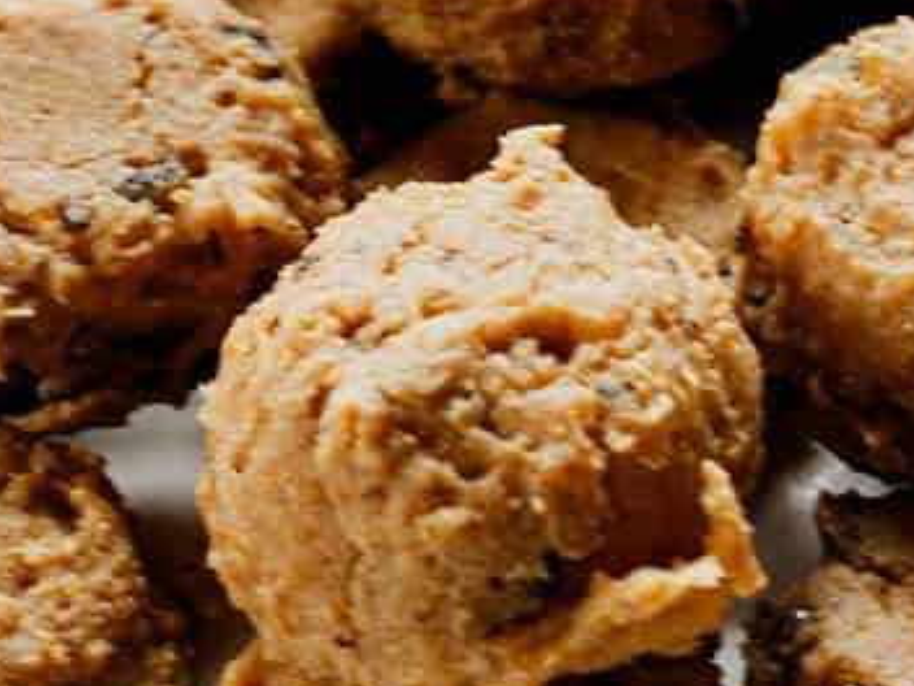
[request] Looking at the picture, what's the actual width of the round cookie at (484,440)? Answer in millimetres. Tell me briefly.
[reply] The breadth of the round cookie at (484,440) is about 40 mm.
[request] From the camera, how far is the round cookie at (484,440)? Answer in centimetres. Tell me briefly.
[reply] Measured from the camera, the round cookie at (484,440) is 30.7 cm away.
